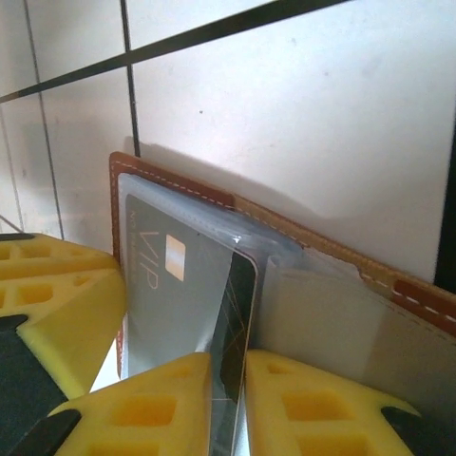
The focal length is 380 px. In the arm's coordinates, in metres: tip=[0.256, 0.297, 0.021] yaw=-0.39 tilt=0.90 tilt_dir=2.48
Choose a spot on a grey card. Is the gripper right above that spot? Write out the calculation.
Grey card: pixel (168, 275)
Going straight down, the gripper lands at: (231, 369)
Error right in the image: about -0.025 m
Error up in the image: about 0.019 m
Image right, in the arm's axes = (cos(yaw), sin(yaw)) = (cos(-0.39), sin(-0.39)) = (0.925, -0.380)
Image up, in the arm's axes = (-sin(yaw), cos(yaw)) = (0.380, 0.925)
Move = error right * image right + error up * image up = -0.025 * (0.925, -0.380) + 0.019 * (0.380, 0.925) = (-0.016, 0.027) m
Target = tip + move = (0.256, 0.297) + (-0.016, 0.027) = (0.240, 0.324) m
Distance to move = sqrt((-0.016)^2 + 0.027^2) = 0.031 m
Lined up (within 0.02 m)? 0.031 >= 0.02, so no
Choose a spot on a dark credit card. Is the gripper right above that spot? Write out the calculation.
Dark credit card: pixel (239, 304)
Going straight down, the gripper lands at: (231, 369)
Error right in the image: about 0.003 m
Error up in the image: about 0.019 m
Image right, in the arm's axes = (cos(yaw), sin(yaw)) = (cos(-0.39), sin(-0.39)) = (0.925, -0.380)
Image up, in the arm's axes = (-sin(yaw), cos(yaw)) = (0.380, 0.925)
Move = error right * image right + error up * image up = 0.003 * (0.925, -0.380) + 0.019 * (0.380, 0.925) = (0.010, 0.016) m
Target = tip + move = (0.256, 0.297) + (0.010, 0.016) = (0.266, 0.313) m
Distance to move = sqrt(0.010^2 + 0.016^2) = 0.019 m
Lined up (within 0.02 m)? 0.019 < 0.02, so yes
